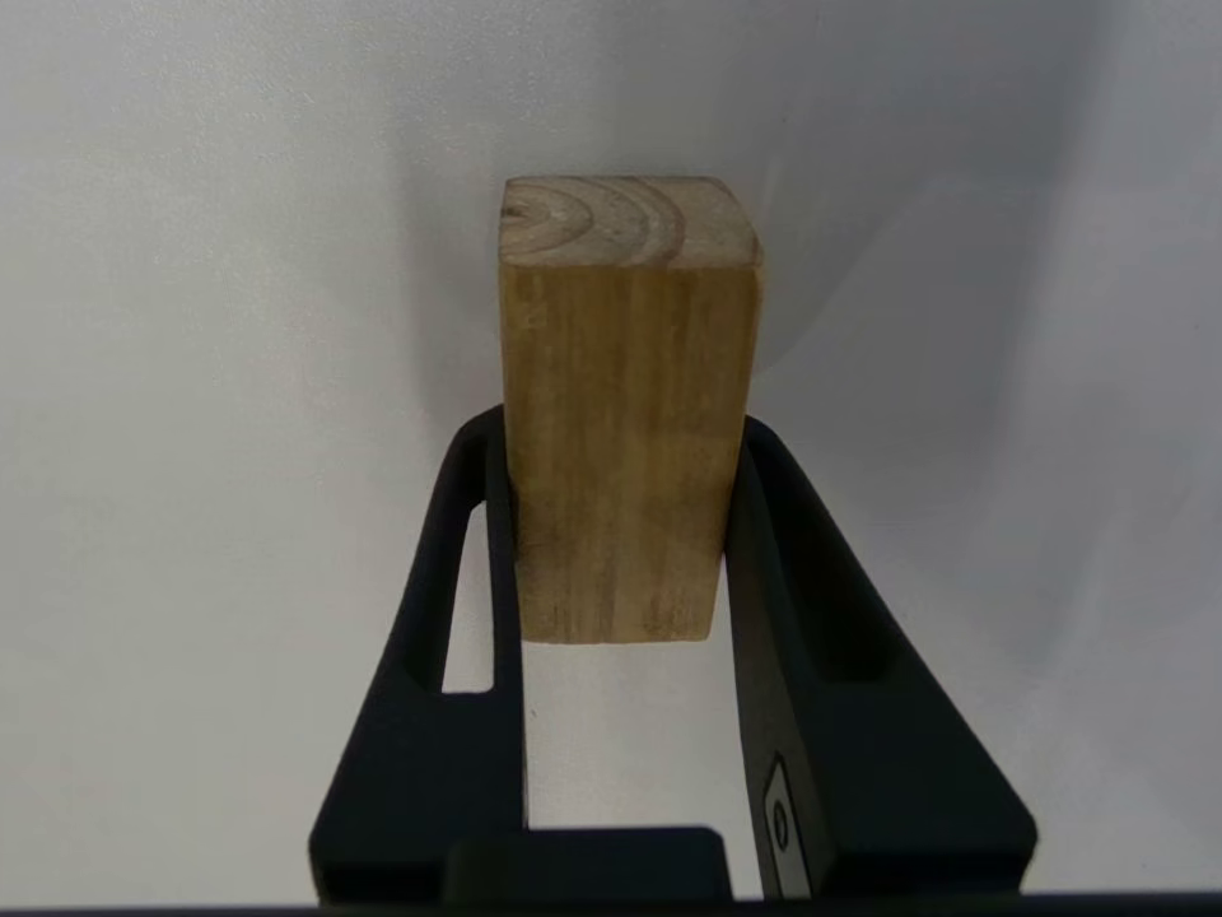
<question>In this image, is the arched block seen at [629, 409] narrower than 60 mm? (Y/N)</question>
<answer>Y</answer>
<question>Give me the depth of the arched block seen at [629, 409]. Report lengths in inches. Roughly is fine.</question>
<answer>4 in</answer>
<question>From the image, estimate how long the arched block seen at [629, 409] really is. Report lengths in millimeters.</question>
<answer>63 mm</answer>
